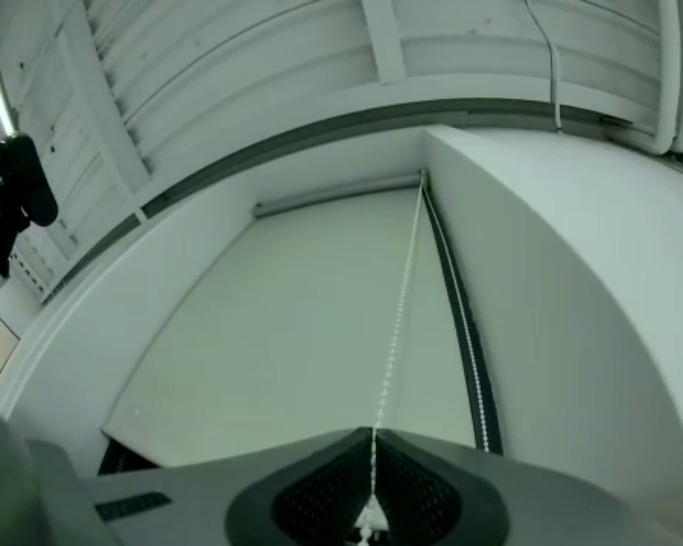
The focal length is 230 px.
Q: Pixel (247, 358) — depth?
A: 0.425 metres
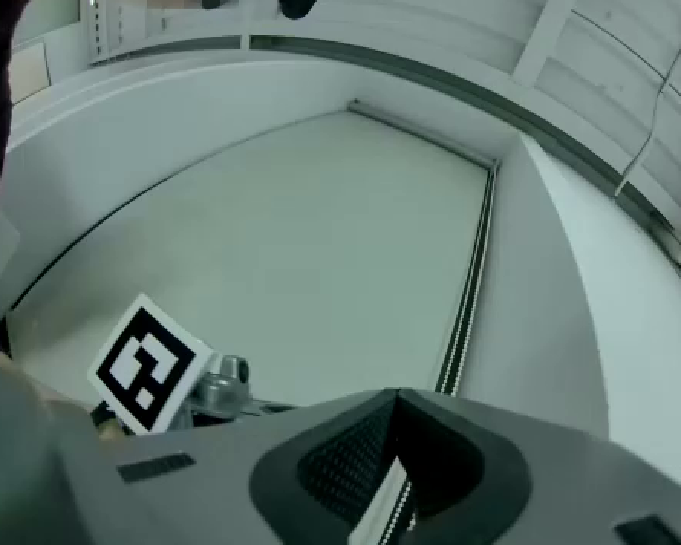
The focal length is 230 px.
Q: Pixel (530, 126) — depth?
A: 0.782 metres
